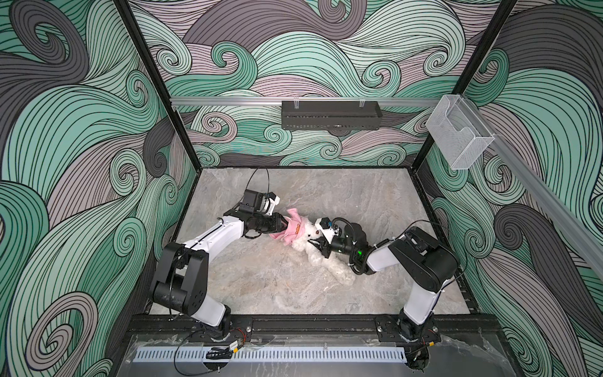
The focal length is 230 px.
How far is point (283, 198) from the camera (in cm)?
109.9
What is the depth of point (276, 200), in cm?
85.2
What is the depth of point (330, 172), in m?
1.217
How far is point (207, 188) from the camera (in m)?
1.147
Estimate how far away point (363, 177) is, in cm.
119.3
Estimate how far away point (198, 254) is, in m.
0.458
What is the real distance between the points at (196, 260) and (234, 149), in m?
0.799
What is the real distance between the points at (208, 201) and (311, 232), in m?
0.558
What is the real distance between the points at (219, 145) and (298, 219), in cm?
61.4
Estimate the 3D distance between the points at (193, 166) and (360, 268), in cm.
99.3
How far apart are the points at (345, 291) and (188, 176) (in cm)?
92.7
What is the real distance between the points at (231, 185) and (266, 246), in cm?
39.2
